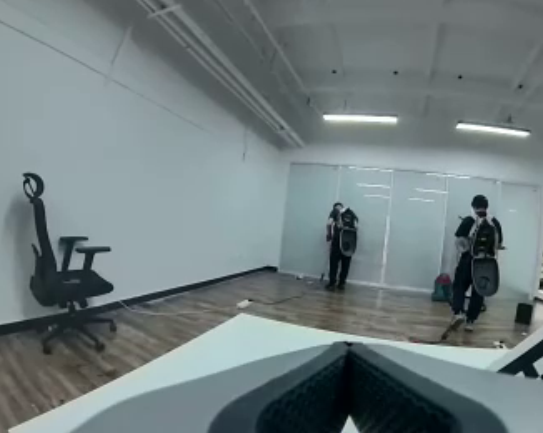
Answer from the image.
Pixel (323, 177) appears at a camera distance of 4.84 meters.
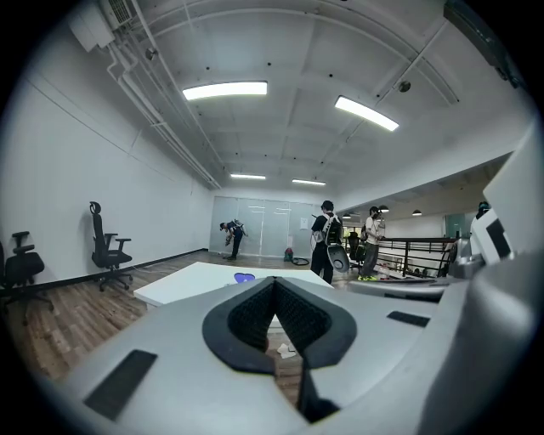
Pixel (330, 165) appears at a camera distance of 4.36 meters.
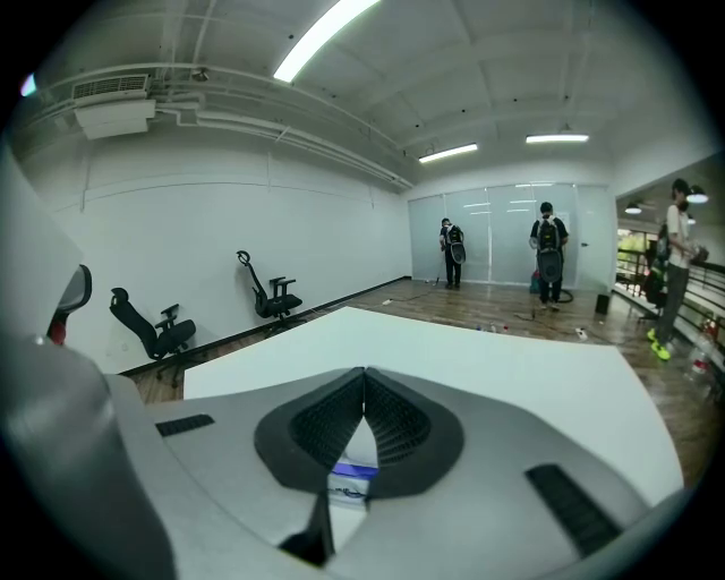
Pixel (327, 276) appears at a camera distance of 2.97 meters.
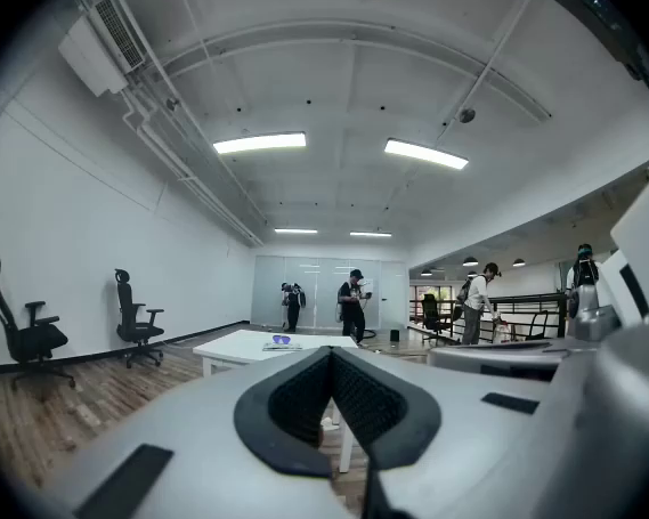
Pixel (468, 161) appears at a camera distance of 1.66 meters.
